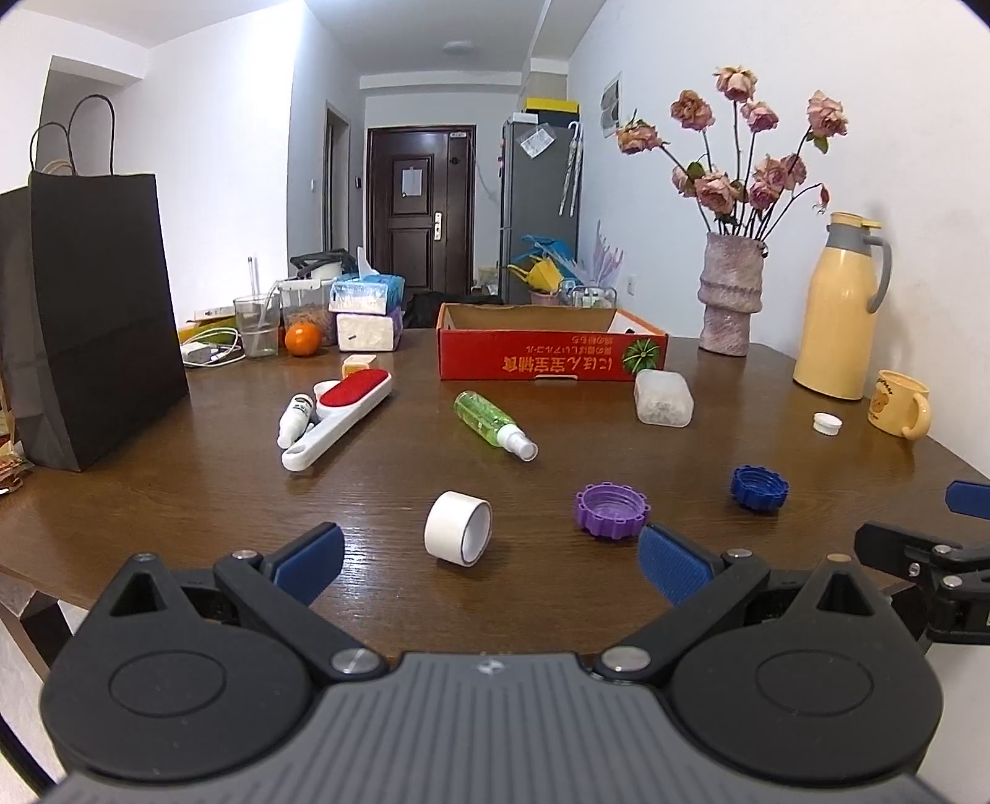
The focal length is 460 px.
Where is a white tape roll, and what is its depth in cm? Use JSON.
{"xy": [458, 528], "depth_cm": 26.8}
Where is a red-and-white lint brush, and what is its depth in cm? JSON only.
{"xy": [339, 416], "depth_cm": 45.5}
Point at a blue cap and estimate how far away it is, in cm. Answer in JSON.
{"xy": [759, 488], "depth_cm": 34.1}
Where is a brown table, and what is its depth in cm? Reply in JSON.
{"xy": [185, 495], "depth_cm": 33.9}
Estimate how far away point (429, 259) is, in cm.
486.2
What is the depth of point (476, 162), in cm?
447.4
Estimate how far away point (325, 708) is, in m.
0.047
